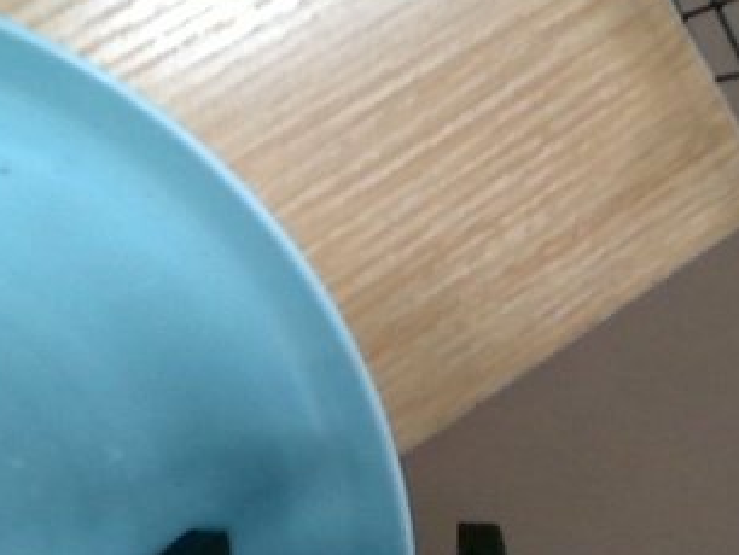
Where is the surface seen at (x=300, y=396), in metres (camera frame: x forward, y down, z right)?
(0.139, 0.018, -0.010)

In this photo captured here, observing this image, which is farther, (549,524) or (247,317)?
(549,524)

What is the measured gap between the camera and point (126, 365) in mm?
141

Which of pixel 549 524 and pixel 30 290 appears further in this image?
pixel 549 524

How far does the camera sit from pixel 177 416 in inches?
5.59

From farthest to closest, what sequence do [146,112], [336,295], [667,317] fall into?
[667,317] > [336,295] > [146,112]

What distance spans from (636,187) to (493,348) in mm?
37

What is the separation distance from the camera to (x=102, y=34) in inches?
5.80

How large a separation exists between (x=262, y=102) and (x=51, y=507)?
70mm

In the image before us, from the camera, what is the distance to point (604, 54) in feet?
0.515

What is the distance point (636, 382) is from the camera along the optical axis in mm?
335

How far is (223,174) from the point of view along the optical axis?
0.132m

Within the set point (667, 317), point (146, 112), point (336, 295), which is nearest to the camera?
point (146, 112)

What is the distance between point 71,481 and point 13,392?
0.63 inches

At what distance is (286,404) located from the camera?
140 mm

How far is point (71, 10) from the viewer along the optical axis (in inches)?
5.76

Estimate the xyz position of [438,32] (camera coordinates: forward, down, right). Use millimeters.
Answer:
(153, -41, 11)

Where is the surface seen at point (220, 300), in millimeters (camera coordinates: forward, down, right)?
(139, 3, -22)

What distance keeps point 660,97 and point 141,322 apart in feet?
0.309

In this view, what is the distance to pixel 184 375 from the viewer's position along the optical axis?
141mm

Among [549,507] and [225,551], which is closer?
[225,551]

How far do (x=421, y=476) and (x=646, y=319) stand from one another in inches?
3.85

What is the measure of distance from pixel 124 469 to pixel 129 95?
56 mm
